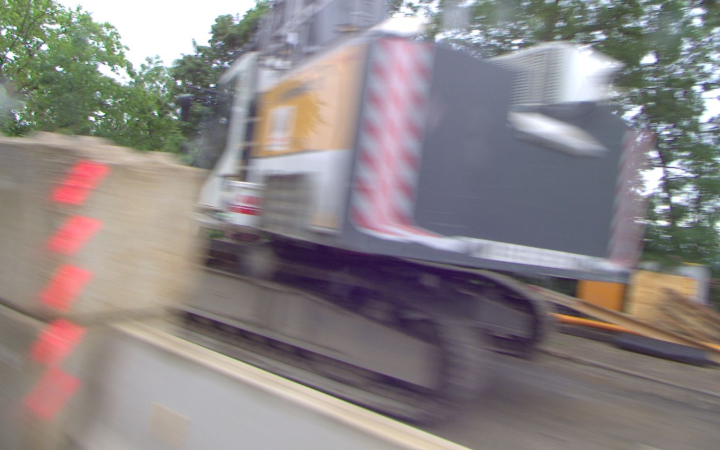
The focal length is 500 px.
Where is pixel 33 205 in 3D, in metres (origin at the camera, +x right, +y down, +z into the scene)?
(-1.54, -0.09, 2.41)

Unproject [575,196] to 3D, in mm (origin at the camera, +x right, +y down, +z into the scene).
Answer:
(1700, -219, 3932)

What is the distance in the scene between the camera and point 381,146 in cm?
323

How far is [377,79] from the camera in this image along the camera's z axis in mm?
3270

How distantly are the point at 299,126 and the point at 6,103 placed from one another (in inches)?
1146

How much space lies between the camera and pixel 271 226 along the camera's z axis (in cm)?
450

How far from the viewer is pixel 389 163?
10.7 ft

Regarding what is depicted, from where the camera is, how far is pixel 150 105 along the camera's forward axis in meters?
22.4

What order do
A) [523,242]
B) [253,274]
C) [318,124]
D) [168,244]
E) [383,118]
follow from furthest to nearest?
1. [253,274]
2. [318,124]
3. [523,242]
4. [383,118]
5. [168,244]

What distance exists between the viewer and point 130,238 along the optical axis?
2573 millimetres

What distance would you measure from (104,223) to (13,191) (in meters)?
0.54

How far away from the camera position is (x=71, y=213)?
2306 mm

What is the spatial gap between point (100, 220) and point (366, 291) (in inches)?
140

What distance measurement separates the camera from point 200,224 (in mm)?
2897

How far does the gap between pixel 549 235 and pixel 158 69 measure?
31.1m

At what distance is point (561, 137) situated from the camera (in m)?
3.73

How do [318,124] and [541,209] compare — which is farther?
[318,124]

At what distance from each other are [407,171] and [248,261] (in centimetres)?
253

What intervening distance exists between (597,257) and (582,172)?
0.74 meters

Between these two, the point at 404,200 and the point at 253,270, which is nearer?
the point at 404,200

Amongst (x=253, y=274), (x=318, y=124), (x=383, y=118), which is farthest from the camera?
(x=253, y=274)

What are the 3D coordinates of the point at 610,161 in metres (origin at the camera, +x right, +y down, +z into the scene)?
(2.07, -0.50, 4.11)

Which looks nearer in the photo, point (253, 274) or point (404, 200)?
point (404, 200)
